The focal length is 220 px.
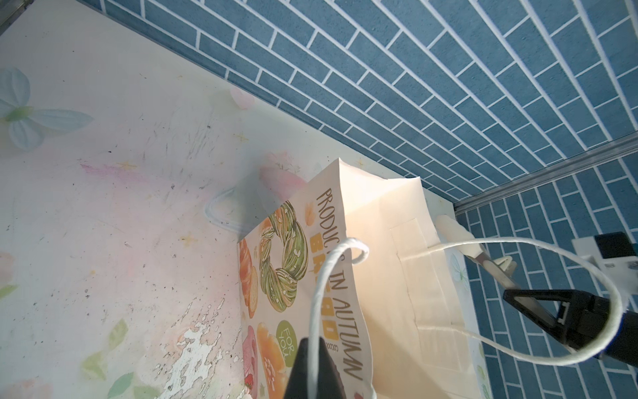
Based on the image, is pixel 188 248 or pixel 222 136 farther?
pixel 222 136

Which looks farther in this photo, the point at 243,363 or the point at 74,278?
the point at 243,363

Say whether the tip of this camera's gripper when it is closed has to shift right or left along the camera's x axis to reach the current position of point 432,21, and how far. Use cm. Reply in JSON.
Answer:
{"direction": "right", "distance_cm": 21.7}

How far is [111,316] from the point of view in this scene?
0.276 metres

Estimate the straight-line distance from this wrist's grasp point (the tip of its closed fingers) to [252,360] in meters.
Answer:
0.245

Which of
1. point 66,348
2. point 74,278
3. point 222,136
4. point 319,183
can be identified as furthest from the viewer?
point 222,136

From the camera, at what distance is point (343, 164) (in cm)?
15.5

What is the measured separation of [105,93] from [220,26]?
0.233 m

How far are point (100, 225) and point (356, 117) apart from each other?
1.823 ft

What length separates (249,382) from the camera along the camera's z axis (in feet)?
1.021

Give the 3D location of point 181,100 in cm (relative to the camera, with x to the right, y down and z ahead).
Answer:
(-24.3, -20.1, 41.6)

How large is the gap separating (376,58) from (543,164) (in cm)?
64.8

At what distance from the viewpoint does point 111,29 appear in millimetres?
392

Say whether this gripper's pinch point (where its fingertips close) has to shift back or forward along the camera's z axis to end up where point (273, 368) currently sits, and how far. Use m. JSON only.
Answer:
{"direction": "forward", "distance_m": 0.113}

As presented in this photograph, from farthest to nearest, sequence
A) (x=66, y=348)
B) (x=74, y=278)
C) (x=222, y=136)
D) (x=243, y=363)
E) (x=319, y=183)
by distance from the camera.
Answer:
(x=222, y=136) → (x=243, y=363) → (x=74, y=278) → (x=66, y=348) → (x=319, y=183)

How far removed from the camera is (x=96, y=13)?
1.277 ft

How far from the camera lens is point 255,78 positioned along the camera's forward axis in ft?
1.695

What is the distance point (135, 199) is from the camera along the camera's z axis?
1.076ft

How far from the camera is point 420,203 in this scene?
223 millimetres

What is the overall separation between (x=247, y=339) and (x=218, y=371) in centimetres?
5.5

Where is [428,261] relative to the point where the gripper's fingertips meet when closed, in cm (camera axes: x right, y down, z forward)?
(11.9, -0.7, 13.2)

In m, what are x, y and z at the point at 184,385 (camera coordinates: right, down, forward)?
(-0.166, 0.207, 0.291)

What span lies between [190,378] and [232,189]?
273 millimetres

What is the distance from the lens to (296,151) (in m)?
0.525

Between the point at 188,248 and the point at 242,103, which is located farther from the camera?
the point at 242,103

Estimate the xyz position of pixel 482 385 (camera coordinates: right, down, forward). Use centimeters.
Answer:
(50.7, 46.7, 65.6)

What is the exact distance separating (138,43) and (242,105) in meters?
0.196
